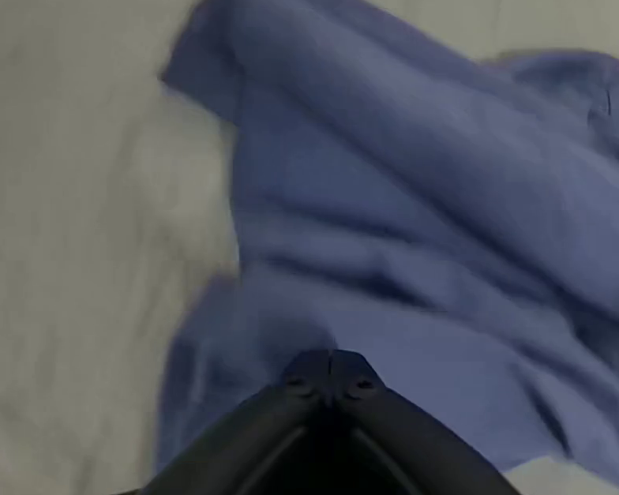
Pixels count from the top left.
Please tell me the depth of the spot at (30, 96) as seen from the camera. Use a full sentence. The distance between the lens and the spot at (30, 96) is 134 mm.
Is the gap between the camera and the spot at (230, 136) smaller than 400 mm? Yes.
What distance is the spot at (112, 309) from the camera at? Use a full sentence. The estimated depth of the spot at (112, 309) from the camera is 134 mm.
Depth reading at the spot at (396, 271)? Use a full sentence. The range from the camera to the spot at (396, 271) is 156 mm.
Range to the spot at (6, 343)? Use a full sentence. The z-distance from the camera to the spot at (6, 343) is 119 mm.
Give the depth of the spot at (494, 279) relative to the camera. Use a full sentence. In this image, the depth of the spot at (494, 279) is roughly 174 mm.
Give me the range from the camera to the spot at (420, 181). Use a full sentence. Looking through the camera, the spot at (420, 181) is about 162 mm away.
